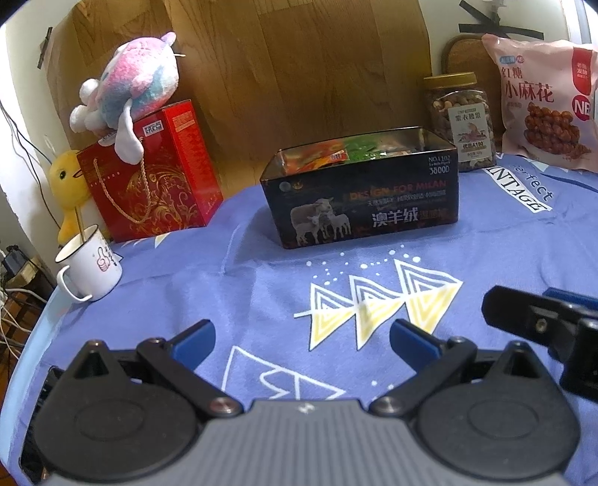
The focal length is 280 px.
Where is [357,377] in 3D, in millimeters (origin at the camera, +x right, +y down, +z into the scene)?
(34, 86, 181)

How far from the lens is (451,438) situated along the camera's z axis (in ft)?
0.144

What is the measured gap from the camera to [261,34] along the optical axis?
0.347 meters

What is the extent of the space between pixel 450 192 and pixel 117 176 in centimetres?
48.0

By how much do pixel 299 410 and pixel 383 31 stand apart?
49.9 cm

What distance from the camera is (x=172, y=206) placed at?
40.7 cm

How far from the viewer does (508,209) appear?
0.888 feet

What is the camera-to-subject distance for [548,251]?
0.666 feet

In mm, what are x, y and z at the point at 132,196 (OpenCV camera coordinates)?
(-291, -97, 391)

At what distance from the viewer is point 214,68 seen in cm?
38.3

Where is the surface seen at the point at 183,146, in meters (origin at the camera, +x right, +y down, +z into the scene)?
(-0.190, -0.164, 0.372)

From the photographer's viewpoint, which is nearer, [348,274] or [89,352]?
[89,352]

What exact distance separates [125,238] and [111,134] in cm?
19.4

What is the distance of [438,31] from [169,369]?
55.0cm

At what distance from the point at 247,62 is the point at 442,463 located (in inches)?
20.19

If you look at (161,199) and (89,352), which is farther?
(161,199)

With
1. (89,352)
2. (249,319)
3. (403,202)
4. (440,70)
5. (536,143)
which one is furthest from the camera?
(440,70)

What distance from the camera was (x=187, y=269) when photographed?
329 mm

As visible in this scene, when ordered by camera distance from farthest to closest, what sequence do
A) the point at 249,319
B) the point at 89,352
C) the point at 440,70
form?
the point at 440,70, the point at 249,319, the point at 89,352

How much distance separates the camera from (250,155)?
0.485 m

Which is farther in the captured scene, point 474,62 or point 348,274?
point 474,62

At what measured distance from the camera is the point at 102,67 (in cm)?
33.3

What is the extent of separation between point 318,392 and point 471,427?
0.146m
